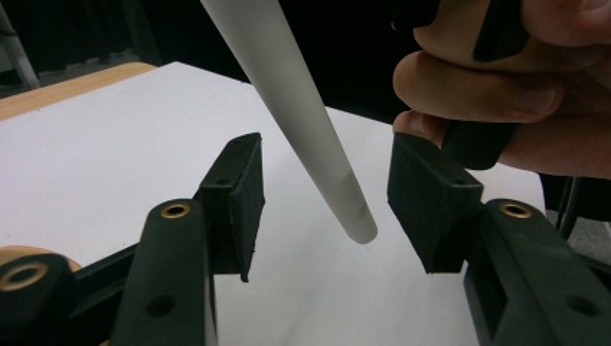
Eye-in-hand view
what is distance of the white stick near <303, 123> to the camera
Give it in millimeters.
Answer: roughly 98 millimeters
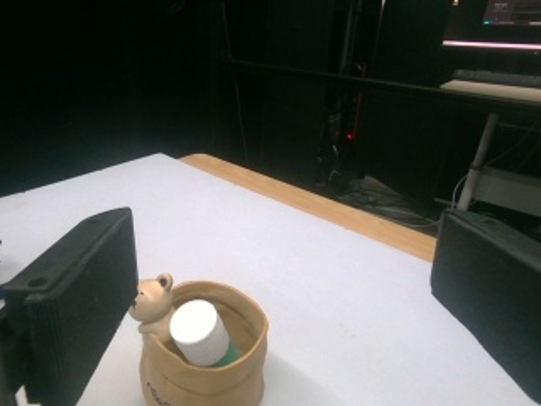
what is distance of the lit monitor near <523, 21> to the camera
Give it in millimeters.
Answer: roughly 1325 millimeters
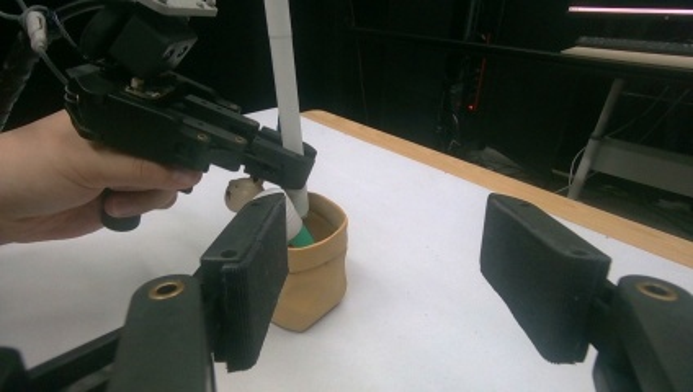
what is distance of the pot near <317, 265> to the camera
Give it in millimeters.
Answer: roughly 231 millimeters
